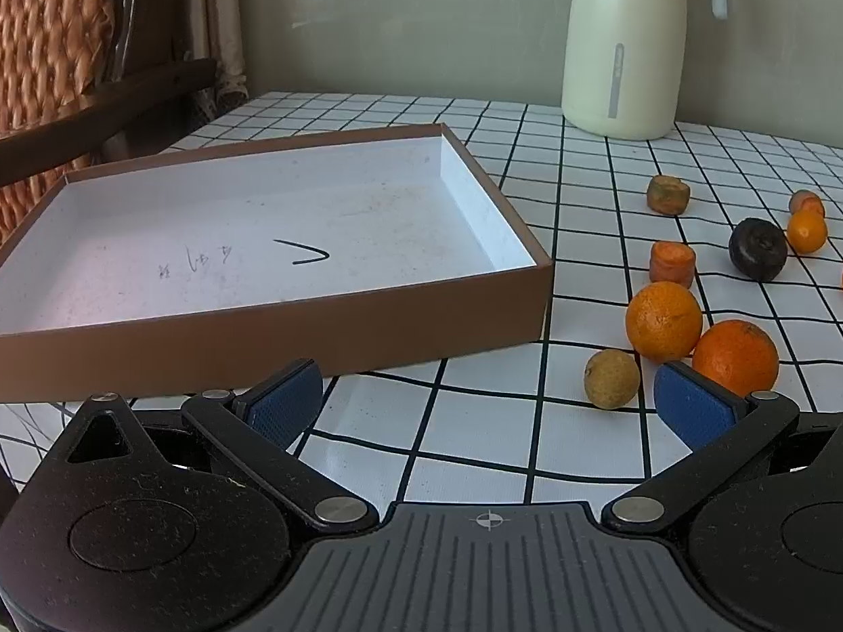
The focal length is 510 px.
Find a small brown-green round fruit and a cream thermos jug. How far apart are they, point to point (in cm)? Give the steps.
Small brown-green round fruit: at (612, 377), depth ~ 20.3 cm
Cream thermos jug: at (627, 13), depth ~ 46.0 cm
Difference across the image ~ 29.9 cm
Depth difference = 46.0 - 20.3 = 25.7 cm
Straight-line distance = sqrt(difference across the image**2 + depth difference**2) = sqrt(29.9**2 + 25.7**2) = 39.4 cm
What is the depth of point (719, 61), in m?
0.58
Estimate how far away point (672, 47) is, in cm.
48.5
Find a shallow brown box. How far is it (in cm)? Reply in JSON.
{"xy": [176, 274], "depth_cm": 27.8}
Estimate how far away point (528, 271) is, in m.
0.23
